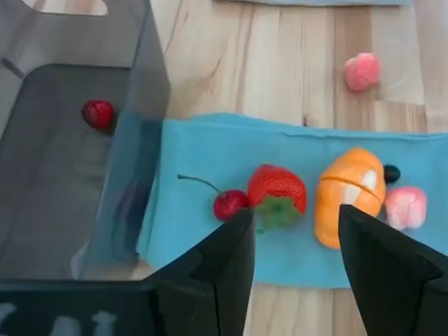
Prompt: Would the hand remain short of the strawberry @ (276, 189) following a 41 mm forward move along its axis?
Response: yes

